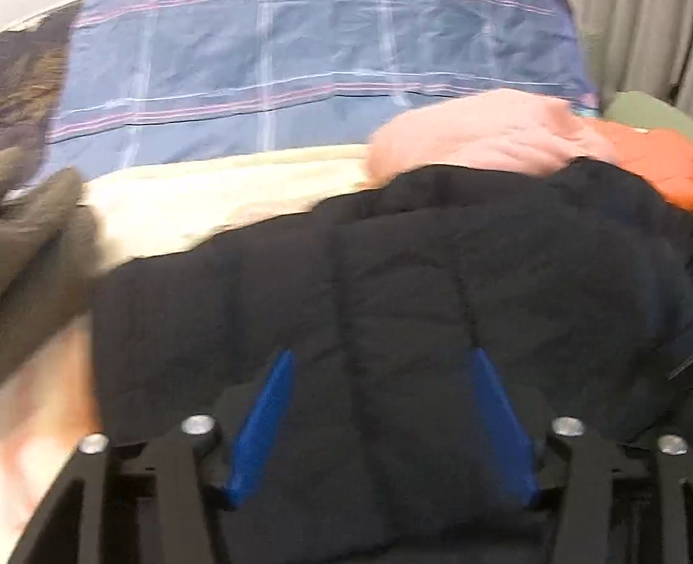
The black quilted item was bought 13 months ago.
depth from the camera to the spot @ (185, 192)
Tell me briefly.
Around 0.540 m.
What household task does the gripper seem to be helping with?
Handling or folding clothes
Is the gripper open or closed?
Open
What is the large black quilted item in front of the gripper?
A padded jacket or similar garment
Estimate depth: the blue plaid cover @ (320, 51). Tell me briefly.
I'd say 0.793 m.
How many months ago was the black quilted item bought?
It was bought 13 months ago.
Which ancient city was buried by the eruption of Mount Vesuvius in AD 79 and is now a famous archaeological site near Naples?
The city was Pompeii.
